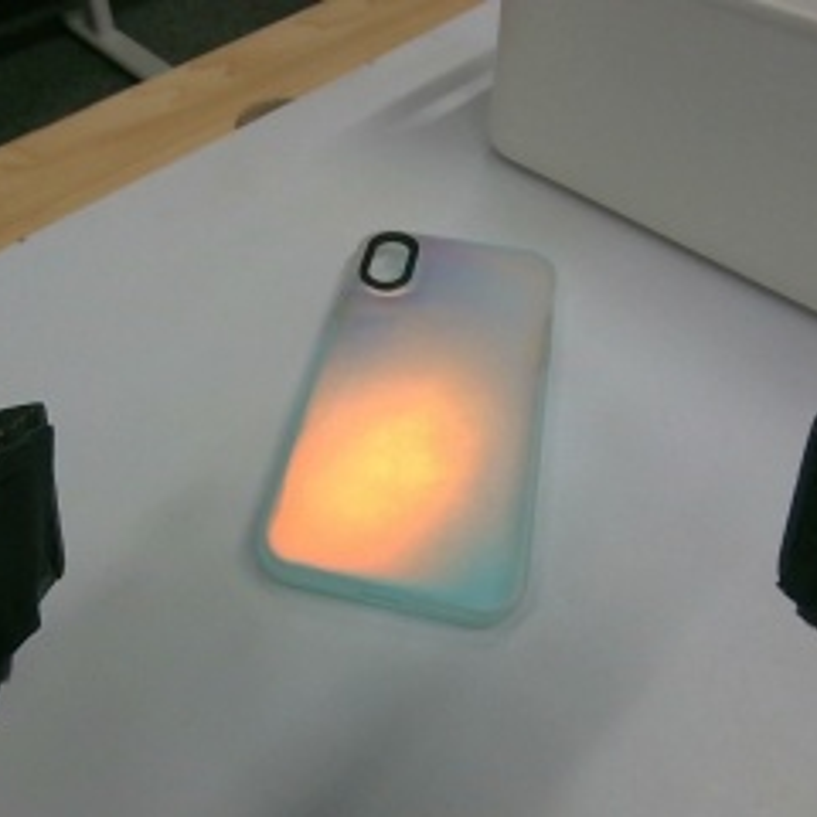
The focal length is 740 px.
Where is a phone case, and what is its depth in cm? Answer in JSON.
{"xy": [403, 498], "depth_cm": 21.7}
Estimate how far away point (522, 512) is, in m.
0.216
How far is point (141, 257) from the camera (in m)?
0.285
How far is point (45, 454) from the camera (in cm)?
8.3
